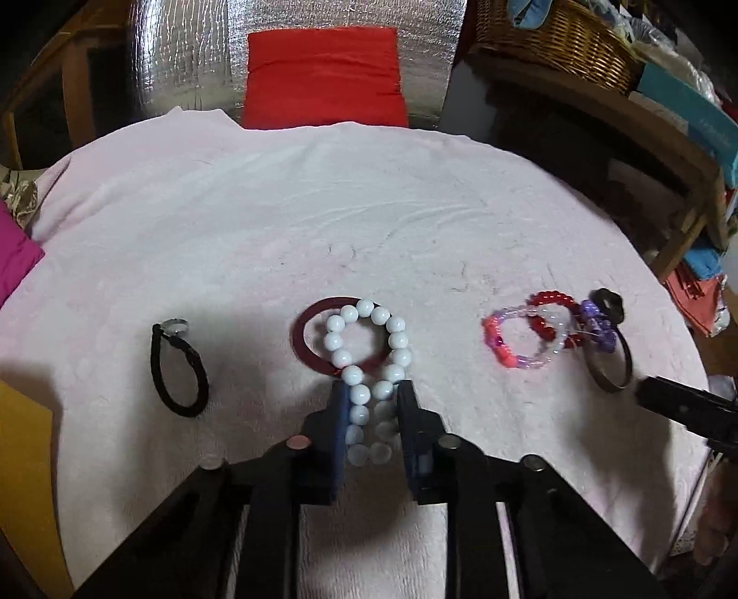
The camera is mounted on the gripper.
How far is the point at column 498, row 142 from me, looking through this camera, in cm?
about 83.2 centimetres
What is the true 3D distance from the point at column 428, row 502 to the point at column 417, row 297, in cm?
about 12.5 centimetres
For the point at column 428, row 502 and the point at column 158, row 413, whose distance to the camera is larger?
the point at column 158, row 413
